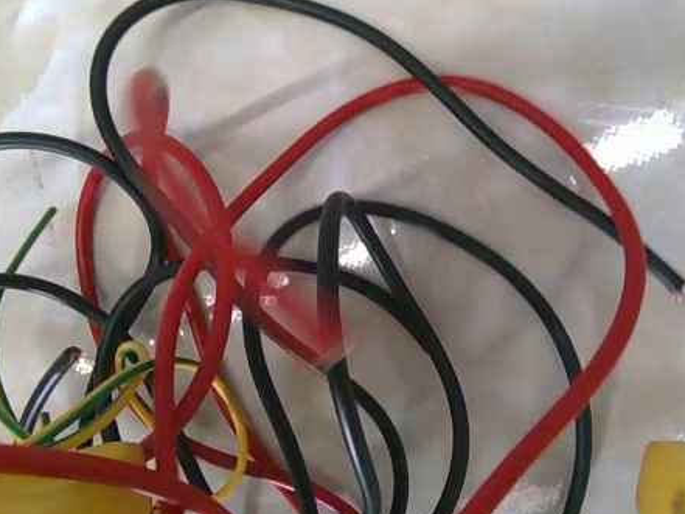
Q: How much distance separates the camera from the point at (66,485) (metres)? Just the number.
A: 0.079
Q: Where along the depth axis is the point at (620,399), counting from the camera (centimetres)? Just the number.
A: 12.1
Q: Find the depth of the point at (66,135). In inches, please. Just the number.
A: 5.6
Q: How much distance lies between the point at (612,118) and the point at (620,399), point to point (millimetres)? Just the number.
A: 57
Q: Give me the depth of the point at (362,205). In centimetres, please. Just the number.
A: 12.8
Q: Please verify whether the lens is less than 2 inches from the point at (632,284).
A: No
